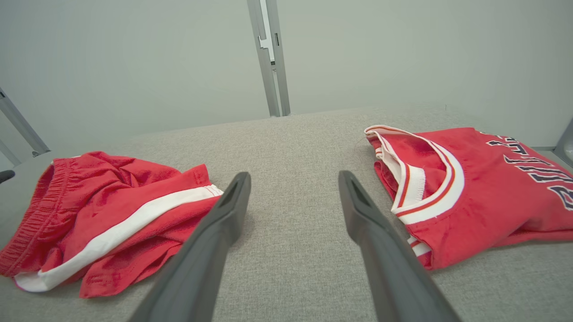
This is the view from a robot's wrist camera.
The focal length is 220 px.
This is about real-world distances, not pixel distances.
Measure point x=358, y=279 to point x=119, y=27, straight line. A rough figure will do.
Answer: 35 inches
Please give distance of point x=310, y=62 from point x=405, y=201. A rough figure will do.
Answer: 25 inches
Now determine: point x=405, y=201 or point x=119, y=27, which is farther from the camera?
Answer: point x=119, y=27
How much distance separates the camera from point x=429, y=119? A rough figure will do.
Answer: 16 inches
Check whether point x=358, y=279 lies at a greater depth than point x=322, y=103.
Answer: no
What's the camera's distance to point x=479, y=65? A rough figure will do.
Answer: 27 inches
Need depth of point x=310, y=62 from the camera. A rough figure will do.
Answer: 28 inches
